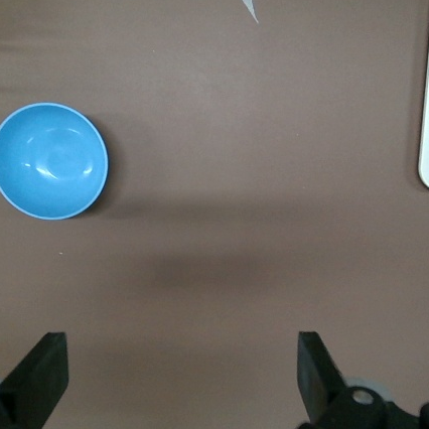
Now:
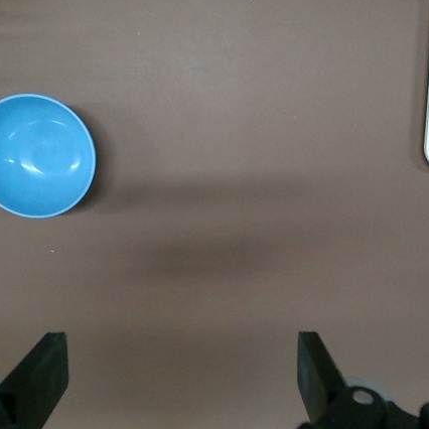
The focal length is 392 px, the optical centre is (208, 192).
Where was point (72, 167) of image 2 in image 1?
[84, 173]
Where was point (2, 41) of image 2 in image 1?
[25, 53]
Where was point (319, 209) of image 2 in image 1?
[318, 223]
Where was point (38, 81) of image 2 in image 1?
[57, 91]
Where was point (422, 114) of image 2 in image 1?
[417, 136]
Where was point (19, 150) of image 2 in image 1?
[36, 155]
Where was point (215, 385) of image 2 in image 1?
[211, 390]
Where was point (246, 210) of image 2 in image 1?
[247, 221]
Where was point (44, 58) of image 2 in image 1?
[64, 71]
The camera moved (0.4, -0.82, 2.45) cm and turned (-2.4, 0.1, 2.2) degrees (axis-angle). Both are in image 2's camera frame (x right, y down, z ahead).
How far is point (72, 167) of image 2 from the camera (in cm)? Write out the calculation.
Same point in image 1: (84, 173)
Lens distortion: small
With the camera's turn undone = (84, 173) rotated by (2.4, -0.1, -2.2) degrees = (82, 161)
Disparity in x = 82 - 72 = 10 px
Pixels from centre = 82 - 208 = -126 px
Depth = (focal length * move right - pixels from centre * move ahead) / disparity = (392 * 0.4 - (-126) * 2.45) / 10 = (156.8 - (-308.7)) / 10 = 465.5 / 10 = 46.5 cm
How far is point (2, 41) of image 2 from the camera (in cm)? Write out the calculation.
Same point in image 1: (25, 53)
Lens distortion: small
With the camera's turn undone = (25, 53) rotated by (2.4, -0.1, -2.2) degrees = (16, 41)
Disparity in x = 16 - 2 = 14 px
Pixels from centre = 16 - 208 = -192 px
Depth = (focal length * move right - pixels from centre * move ahead) / disparity = (392 * 0.4 - (-192) * 2.45) / 14 = (156.8 - (-470.4)) / 14 = 627.2 / 14 = 44.8 cm
